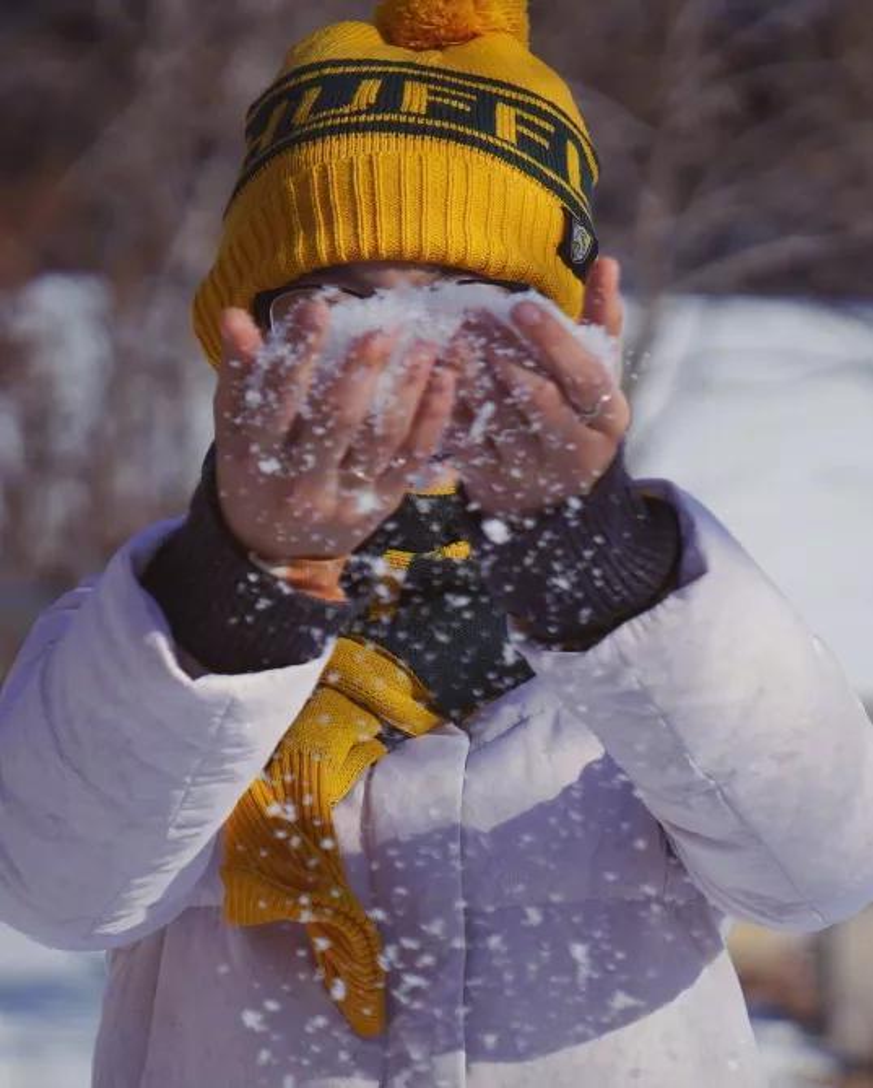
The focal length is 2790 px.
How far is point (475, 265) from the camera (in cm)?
170.6
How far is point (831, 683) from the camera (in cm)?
151.3
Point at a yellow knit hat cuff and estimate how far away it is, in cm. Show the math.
Location: (387, 225)
Edge pixels: (221, 244), (563, 212)
Apparent size = sqrt((563 - 221)^2 + (244 - 212)^2) = 343 px
Actual size ≈ 21.5 cm
Distance from the camera = focal length * actual size / apparent size = 2790 * 21.5 / 343 = 174.9 cm
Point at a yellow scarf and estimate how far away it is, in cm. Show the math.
Location: (304, 815)
Edge pixels: (343, 1015), (392, 552)
Apparent size = sqrt((392 - 343)^2 + (1015 - 552)^2) = 466 px
Actual size ≈ 26.4 cm
Distance from the camera = focal length * actual size / apparent size = 2790 * 26.4 / 466 = 158.1 cm
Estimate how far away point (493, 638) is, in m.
1.649
